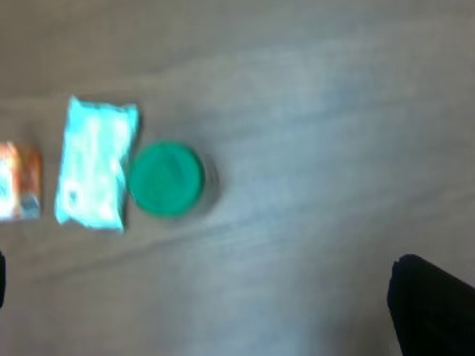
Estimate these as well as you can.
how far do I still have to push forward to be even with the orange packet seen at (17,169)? Along where the gripper points, the separation between its tips and the orange packet seen at (17,169) is 31.5 cm.
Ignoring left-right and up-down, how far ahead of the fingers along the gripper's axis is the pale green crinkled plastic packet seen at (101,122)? Ignoring sideways offset, the pale green crinkled plastic packet seen at (101,122) is ahead of the fingertips along the gripper's pointing direction by 34.1 cm.
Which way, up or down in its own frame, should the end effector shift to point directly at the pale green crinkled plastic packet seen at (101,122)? In the end effector's frame, the vertical direction toward the pale green crinkled plastic packet seen at (101,122) is down.
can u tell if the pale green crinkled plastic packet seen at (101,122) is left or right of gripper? From the hand's current position, the pale green crinkled plastic packet seen at (101,122) is to the left.
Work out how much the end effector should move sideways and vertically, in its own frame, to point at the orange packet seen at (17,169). To center the orange packet seen at (17,169) on the tool axis, the gripper moves 18.9 cm left and 16.9 cm down.
